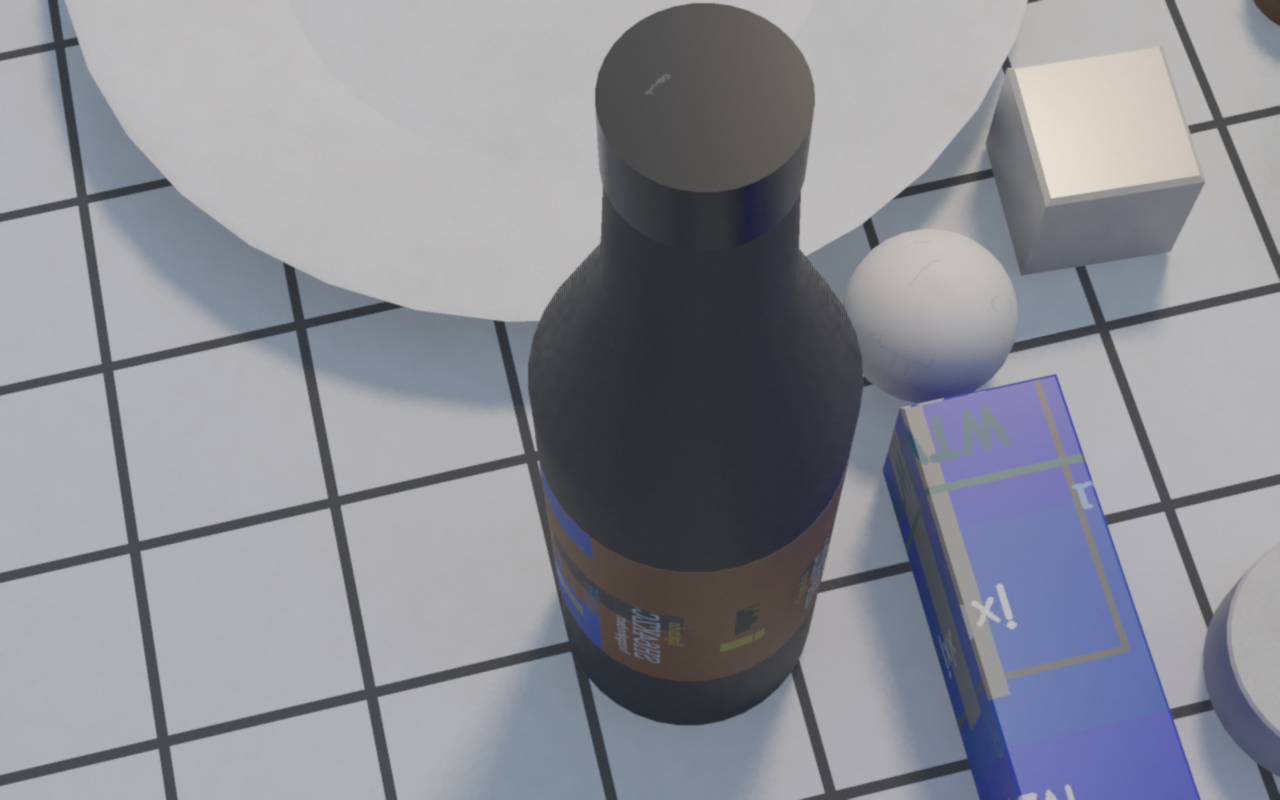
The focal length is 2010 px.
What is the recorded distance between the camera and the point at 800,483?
346 mm

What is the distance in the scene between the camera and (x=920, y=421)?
0.458 m

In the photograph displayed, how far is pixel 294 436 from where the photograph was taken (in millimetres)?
504

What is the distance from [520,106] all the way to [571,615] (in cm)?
15.6

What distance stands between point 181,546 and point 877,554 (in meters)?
0.171

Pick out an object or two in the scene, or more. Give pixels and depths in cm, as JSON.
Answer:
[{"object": "bottle", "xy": [695, 377], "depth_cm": 31.8}]

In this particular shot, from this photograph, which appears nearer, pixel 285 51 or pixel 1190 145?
pixel 1190 145

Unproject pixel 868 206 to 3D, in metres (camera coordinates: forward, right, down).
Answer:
(0.501, 0.057, -0.048)

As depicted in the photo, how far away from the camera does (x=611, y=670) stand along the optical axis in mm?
450

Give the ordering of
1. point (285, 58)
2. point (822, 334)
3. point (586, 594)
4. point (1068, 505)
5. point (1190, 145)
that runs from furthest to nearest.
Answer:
point (285, 58) > point (1190, 145) > point (1068, 505) > point (586, 594) > point (822, 334)

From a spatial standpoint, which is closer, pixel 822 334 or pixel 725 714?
pixel 822 334

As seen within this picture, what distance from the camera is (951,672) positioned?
1.530ft

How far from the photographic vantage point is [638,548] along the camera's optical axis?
1.185 ft

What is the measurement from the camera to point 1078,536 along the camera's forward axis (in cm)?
44.7

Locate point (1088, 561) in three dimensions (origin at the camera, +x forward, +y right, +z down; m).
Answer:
(0.445, 0.099, 0.036)

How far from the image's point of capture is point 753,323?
30.9cm

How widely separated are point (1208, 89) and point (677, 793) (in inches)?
9.39

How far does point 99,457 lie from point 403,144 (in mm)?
113
